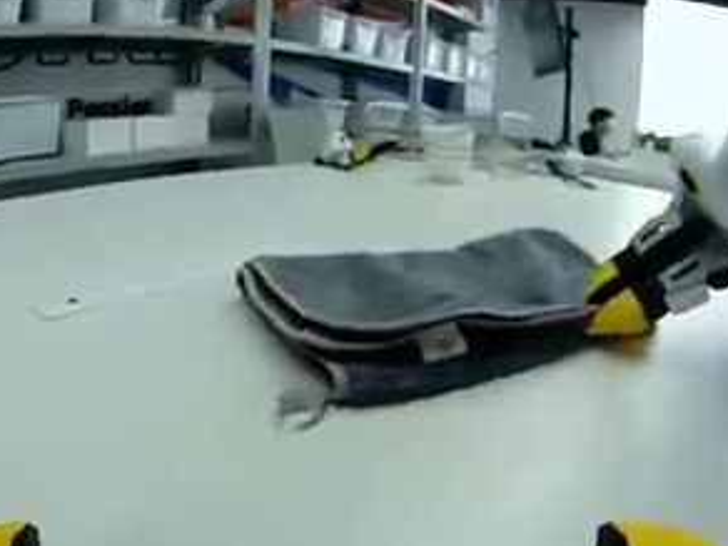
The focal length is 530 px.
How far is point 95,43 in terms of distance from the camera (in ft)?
7.503

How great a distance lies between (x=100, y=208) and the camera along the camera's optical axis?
0.743 metres

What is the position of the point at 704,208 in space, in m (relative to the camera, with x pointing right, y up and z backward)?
(0.238, 0.047, -0.311)

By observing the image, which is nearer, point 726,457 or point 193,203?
point 726,457

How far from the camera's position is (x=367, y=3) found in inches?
154.60

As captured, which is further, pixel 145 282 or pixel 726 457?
pixel 145 282

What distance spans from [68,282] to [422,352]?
0.318 m

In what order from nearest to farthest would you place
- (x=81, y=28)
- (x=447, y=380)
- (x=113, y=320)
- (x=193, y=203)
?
(x=447, y=380) → (x=113, y=320) → (x=193, y=203) → (x=81, y=28)

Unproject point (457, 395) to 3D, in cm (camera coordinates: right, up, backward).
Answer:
(5.4, -6.9, -29.2)

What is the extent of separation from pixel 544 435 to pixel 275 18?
11.192 feet

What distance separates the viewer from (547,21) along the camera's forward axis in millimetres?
2075

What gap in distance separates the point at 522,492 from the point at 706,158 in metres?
0.250

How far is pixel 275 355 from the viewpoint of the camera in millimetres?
325

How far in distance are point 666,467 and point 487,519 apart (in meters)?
0.112

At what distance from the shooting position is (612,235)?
0.801m

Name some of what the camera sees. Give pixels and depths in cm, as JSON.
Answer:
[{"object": "broad white table", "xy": [255, 527], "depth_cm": 18.2}]

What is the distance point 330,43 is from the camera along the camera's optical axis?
3.065 meters

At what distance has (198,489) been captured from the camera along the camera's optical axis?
7.78 inches
